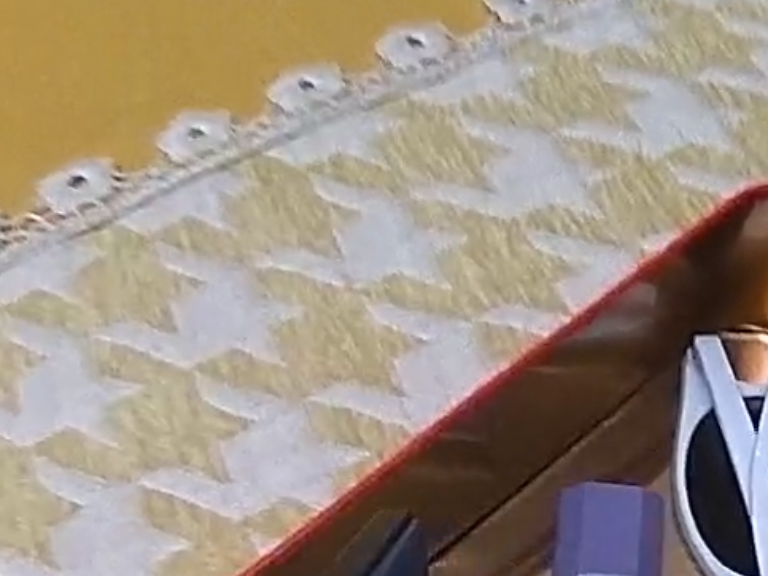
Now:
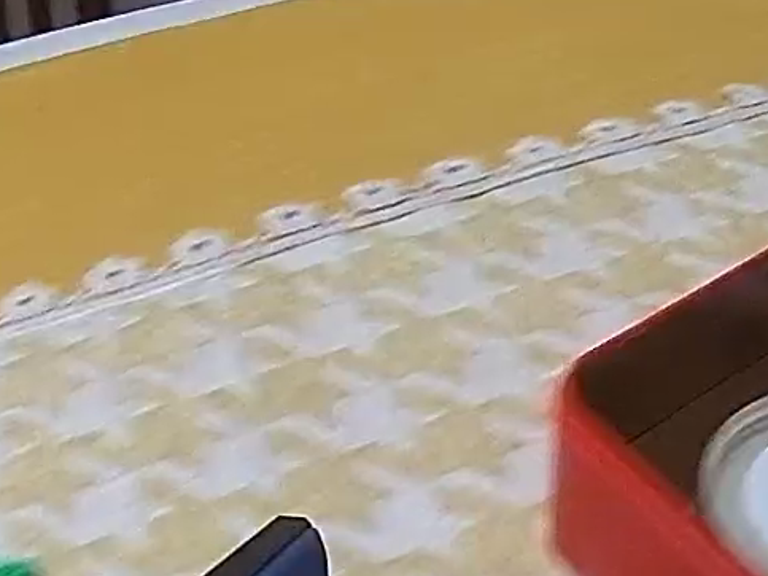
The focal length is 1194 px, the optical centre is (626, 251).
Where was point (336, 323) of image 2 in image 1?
out of view
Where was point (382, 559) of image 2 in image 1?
out of view
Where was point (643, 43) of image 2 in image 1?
out of view
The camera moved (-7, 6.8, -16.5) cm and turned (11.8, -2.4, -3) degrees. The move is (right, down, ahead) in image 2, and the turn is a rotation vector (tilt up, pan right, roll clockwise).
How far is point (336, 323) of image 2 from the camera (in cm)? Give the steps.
Match in image 1: out of view, so can't triangulate
Depth ≈ 40.4 cm
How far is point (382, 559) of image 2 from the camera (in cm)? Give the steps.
Match in image 1: out of view, so can't triangulate
Depth ≈ 33.1 cm
